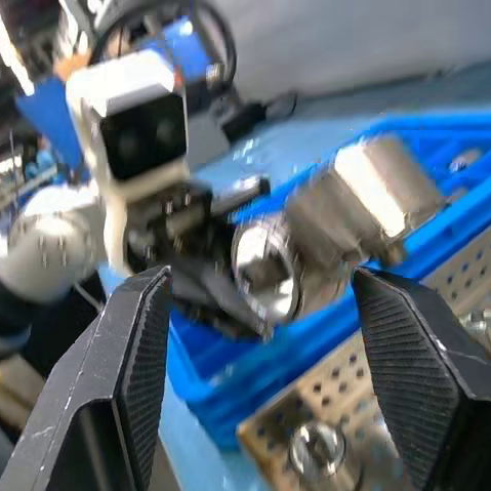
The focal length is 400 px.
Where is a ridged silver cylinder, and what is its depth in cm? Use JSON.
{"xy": [326, 465], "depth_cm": 21.4}
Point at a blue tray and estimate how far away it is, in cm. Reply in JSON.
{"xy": [223, 377], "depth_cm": 25.1}
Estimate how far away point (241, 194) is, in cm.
20.3
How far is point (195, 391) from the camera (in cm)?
25.1
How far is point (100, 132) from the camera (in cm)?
16.6
